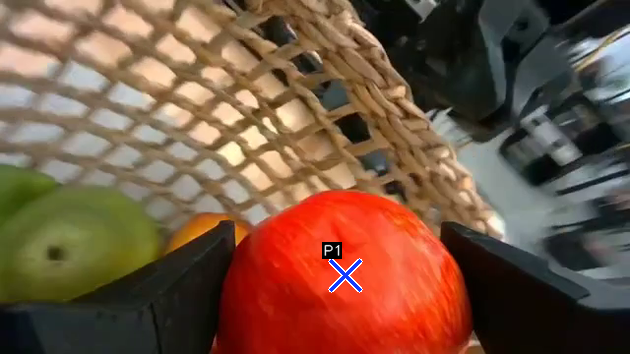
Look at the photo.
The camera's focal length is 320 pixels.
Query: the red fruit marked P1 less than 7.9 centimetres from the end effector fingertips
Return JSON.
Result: {"result": true}
